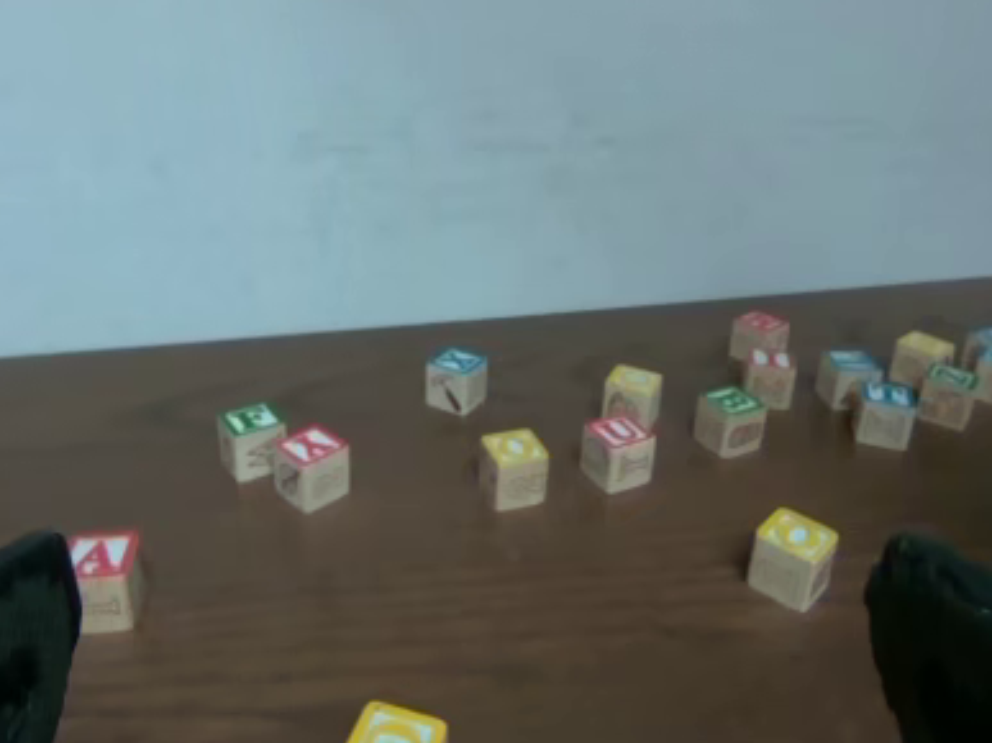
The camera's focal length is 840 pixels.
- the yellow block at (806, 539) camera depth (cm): 38
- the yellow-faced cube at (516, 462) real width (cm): 4
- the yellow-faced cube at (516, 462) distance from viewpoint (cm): 44
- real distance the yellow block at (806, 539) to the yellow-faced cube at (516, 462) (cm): 14
